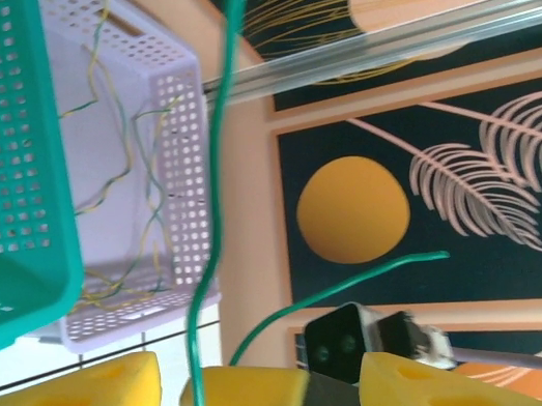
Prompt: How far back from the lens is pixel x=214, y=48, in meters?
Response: Maybe 0.658 m.

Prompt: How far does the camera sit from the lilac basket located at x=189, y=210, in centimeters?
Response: Its depth is about 54.8 cm.

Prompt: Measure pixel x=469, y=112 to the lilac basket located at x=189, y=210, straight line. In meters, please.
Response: Approximately 0.439 m.

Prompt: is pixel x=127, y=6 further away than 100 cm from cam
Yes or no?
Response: no

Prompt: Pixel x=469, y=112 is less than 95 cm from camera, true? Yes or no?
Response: yes

